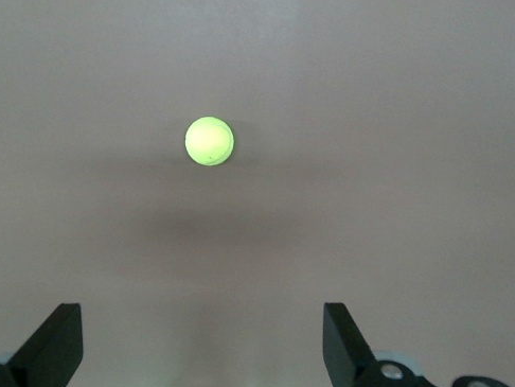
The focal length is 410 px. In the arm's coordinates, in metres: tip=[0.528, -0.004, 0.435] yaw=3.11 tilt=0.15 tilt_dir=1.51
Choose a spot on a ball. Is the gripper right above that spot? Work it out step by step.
Ball: pixel (209, 140)
Spot straight below the gripper: (223, 132)
Offset right in the image ≈ -0.018 m
Offset up in the image ≈ -0.009 m
Image right, in the arm's axes = (cos(yaw), sin(yaw)) = (cos(3.11), sin(3.11)) = (-1.000, 0.032)
Image up, in the arm's axes = (-sin(yaw), cos(yaw)) = (-0.032, -1.000)
Move = offset right * image right + offset up * image up = -0.018 * (-1.000, 0.032) + (-0.009) * (-0.032, -1.000) = (0.018, 0.008) m
Target = tip + move = (0.528, -0.004) + (0.018, 0.008) = (0.546, 0.004) m
Distance to move = sqrt(0.018^2 + 0.008^2) = 0.01970 m
Lined up (within 0.02 m)? 0.01970 < 0.02, so yes
